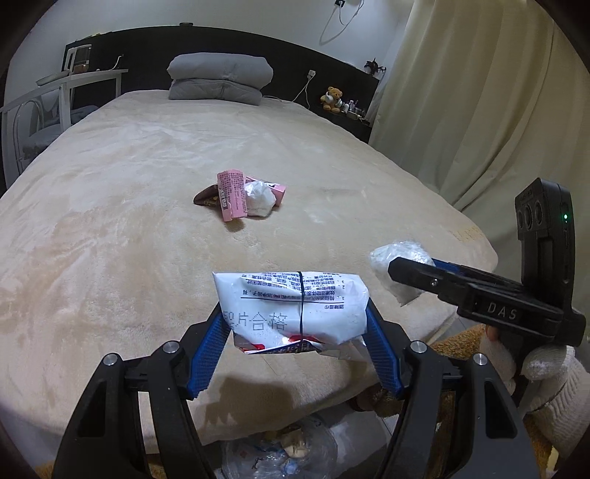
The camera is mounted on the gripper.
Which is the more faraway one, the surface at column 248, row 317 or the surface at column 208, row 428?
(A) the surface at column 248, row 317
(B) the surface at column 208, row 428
B
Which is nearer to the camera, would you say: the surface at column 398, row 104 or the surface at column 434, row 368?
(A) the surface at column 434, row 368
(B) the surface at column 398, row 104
A
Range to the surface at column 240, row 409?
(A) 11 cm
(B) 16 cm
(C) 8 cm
B
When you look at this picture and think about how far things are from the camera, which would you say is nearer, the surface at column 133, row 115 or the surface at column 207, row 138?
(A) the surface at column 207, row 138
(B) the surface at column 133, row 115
A
